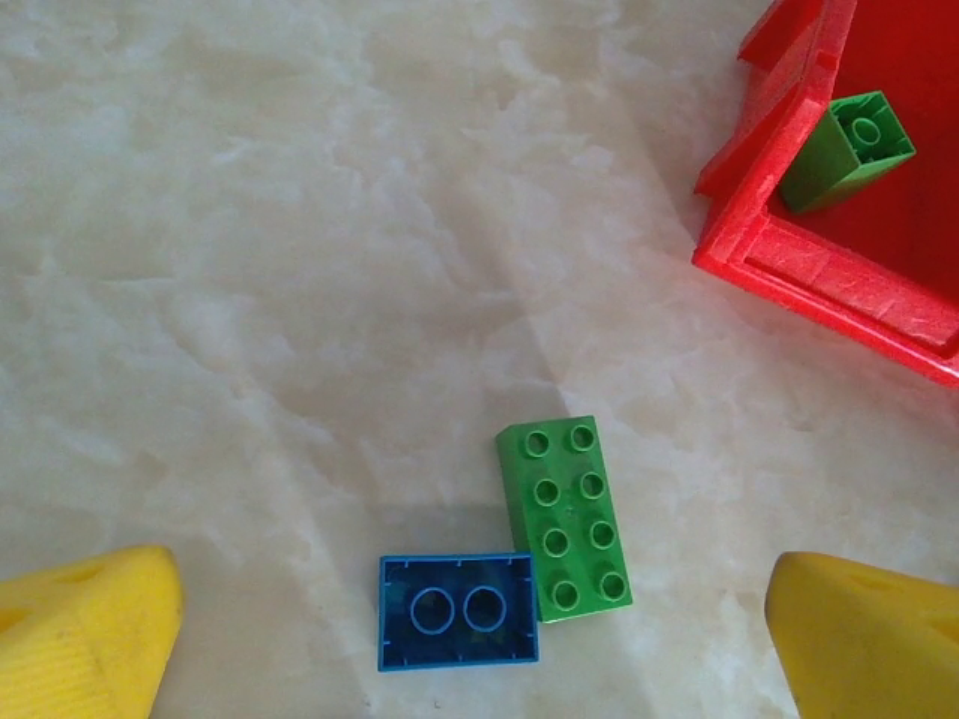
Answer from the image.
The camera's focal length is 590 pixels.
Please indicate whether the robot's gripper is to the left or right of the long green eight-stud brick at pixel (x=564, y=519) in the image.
left
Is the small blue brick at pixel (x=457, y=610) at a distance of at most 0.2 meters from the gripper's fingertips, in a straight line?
yep
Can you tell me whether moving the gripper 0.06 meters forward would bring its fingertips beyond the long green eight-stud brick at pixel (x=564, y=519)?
nope
